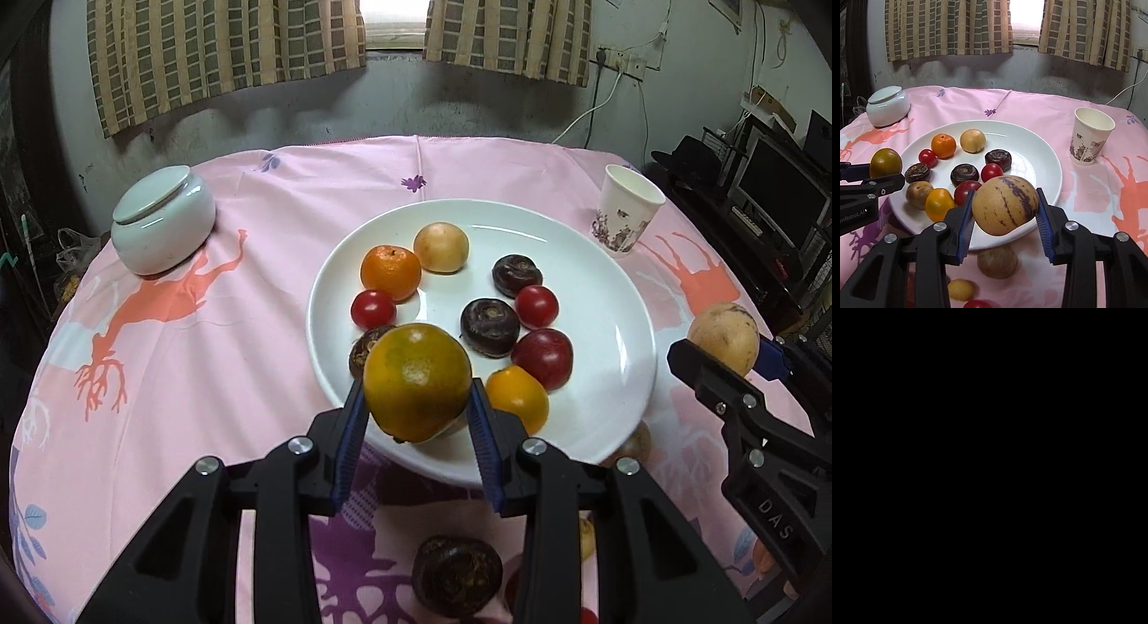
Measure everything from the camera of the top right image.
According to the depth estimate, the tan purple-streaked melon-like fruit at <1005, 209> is 8.7 cm from the camera.
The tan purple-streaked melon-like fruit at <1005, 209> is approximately 3.9 cm in width.
